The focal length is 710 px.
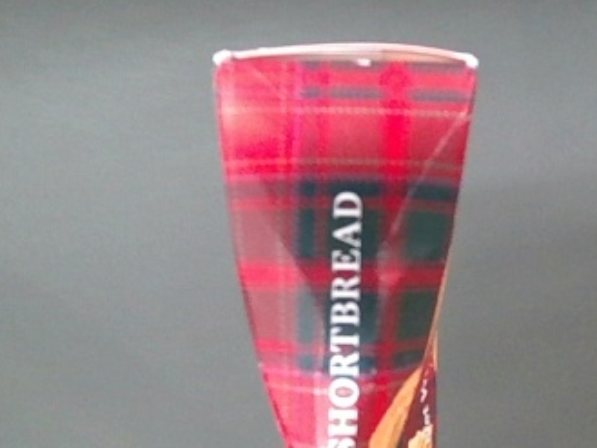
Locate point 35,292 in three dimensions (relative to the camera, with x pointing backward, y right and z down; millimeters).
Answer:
(-616, -215, 59)

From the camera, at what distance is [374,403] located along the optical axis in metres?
0.113

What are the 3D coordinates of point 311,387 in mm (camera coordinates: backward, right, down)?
(-113, 2, 26)

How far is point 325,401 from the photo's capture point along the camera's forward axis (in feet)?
0.369

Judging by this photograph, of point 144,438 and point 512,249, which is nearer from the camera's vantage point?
point 512,249

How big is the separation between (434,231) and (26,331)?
0.575 m

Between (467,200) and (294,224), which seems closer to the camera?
(294,224)

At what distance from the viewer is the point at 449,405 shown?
0.596 meters

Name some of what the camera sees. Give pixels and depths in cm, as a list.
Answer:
- red cookie box (349, 254): 11.0 cm

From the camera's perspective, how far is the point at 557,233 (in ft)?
1.861

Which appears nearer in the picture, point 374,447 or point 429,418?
point 374,447

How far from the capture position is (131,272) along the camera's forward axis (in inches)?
23.86

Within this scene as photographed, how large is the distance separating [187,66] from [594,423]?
0.457 meters

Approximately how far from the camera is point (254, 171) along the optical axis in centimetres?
11.3

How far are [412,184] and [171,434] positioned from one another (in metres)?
0.563

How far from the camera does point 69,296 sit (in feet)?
2.013

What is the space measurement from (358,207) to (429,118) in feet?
0.057

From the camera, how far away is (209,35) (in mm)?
574
